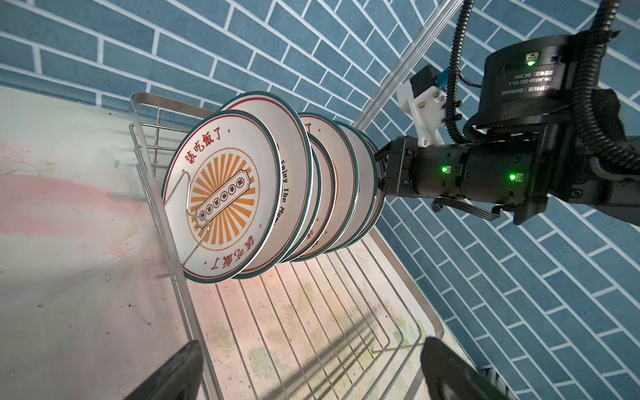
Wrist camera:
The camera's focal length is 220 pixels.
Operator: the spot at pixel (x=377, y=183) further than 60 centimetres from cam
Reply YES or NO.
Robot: NO
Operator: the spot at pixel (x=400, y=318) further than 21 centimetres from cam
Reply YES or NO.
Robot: YES
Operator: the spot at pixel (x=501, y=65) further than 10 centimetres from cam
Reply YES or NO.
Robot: YES
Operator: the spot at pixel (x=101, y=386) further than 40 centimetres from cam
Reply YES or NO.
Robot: NO
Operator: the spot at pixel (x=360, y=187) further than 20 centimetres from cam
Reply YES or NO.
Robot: YES
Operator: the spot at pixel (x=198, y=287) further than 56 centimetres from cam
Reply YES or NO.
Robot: NO
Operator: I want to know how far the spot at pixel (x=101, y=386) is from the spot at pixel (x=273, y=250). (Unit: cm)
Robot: 17.3 centimetres
